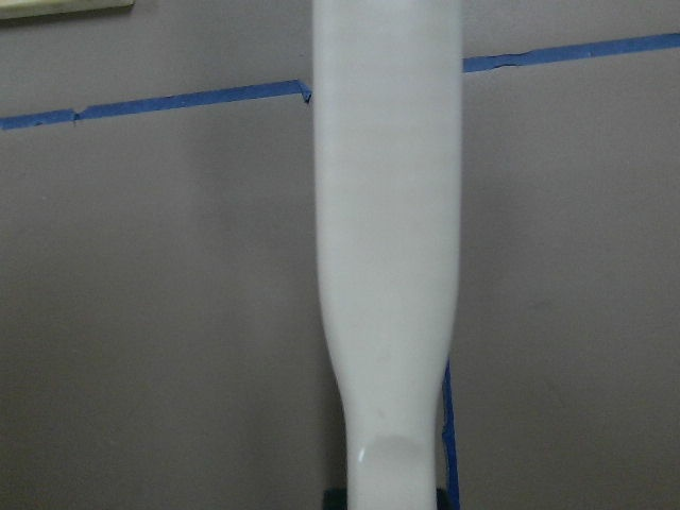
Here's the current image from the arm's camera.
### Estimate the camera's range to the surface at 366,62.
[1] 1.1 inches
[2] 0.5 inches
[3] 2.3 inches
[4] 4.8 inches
4

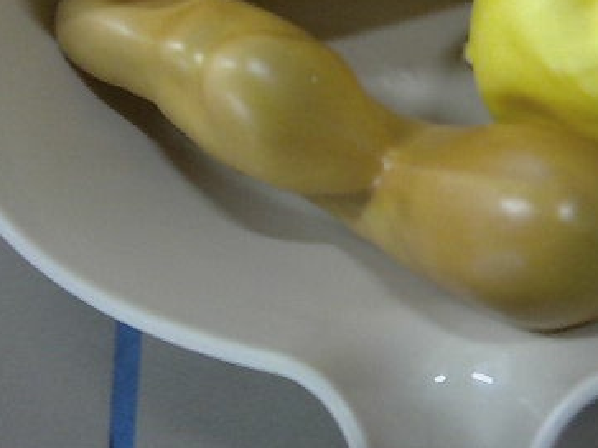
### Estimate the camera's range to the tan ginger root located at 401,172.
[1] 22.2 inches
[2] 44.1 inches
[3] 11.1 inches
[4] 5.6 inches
4

